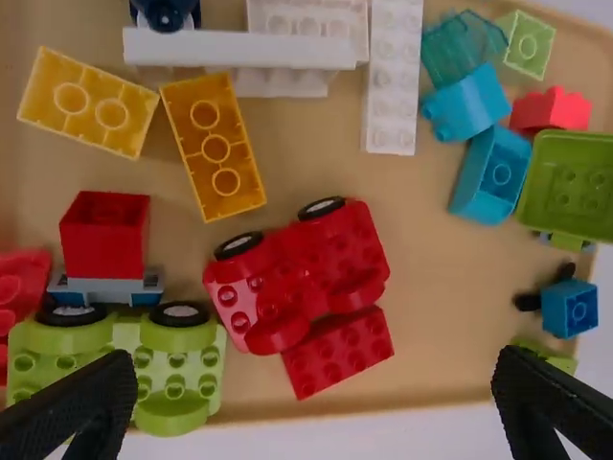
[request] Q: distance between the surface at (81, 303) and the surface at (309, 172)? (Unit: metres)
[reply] Approximately 0.135 metres.
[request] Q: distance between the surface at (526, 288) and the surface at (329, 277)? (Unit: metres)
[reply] Approximately 0.167 metres.
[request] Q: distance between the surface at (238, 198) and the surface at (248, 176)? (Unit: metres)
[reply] Approximately 0.012 metres.
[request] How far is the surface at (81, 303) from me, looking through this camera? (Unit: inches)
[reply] Approximately 7.1 inches.
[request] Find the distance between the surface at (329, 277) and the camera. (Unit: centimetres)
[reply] Approximately 20.7 centimetres.
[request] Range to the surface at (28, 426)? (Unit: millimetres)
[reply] Approximately 61 millimetres.
